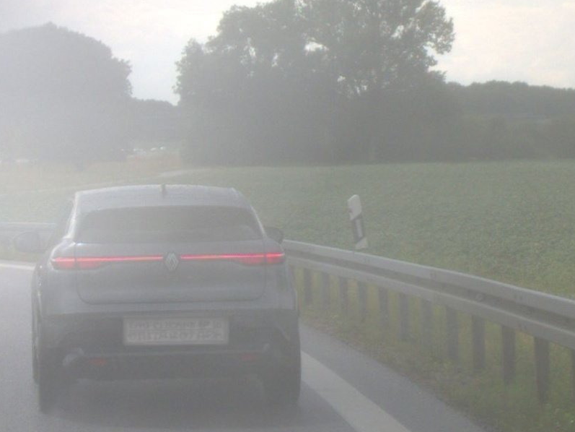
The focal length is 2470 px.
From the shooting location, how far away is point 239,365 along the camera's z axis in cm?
1548

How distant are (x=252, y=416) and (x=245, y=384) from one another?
20 centimetres

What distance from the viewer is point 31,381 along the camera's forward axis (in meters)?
15.3

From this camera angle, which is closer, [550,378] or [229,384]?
[229,384]

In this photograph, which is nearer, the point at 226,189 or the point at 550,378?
the point at 226,189

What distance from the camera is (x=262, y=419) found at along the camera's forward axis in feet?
50.7

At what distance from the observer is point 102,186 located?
50.6ft

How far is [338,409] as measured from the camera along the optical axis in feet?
50.7

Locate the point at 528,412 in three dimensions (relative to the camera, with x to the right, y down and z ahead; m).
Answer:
(1.56, 1.26, 16.12)

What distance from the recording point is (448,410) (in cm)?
1593

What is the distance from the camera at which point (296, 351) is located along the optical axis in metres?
15.5

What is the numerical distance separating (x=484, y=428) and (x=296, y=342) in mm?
1273

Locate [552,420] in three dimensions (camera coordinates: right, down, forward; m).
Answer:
(1.67, 1.29, 15.75)

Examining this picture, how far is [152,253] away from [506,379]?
422cm

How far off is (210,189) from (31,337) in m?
1.44

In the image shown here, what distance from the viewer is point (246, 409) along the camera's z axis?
50.7ft

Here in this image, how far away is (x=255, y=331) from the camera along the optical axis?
50.7 feet

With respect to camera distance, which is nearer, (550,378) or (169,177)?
(169,177)

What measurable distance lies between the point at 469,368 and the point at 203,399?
4.60 meters

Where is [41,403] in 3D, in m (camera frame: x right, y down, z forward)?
(-1.53, 1.16, 15.33)

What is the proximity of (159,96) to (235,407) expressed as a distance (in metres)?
1.98
